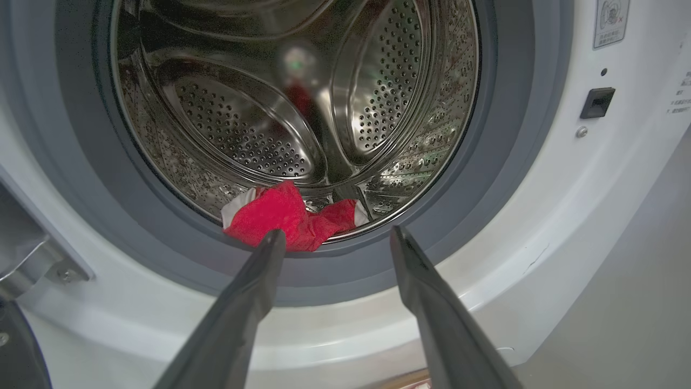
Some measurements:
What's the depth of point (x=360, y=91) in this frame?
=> ~45.1 centimeters
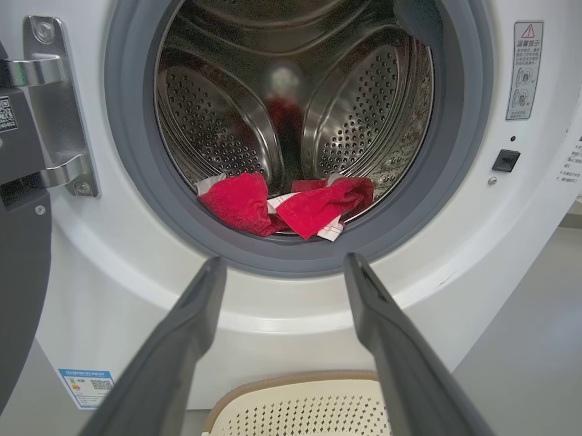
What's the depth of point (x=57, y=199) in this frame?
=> ~25.1 centimeters
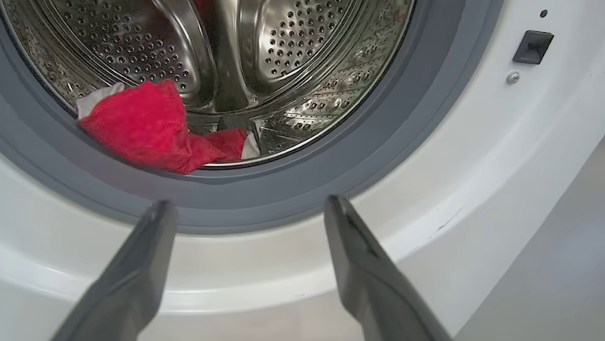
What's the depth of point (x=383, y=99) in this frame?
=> ~28.9 centimeters
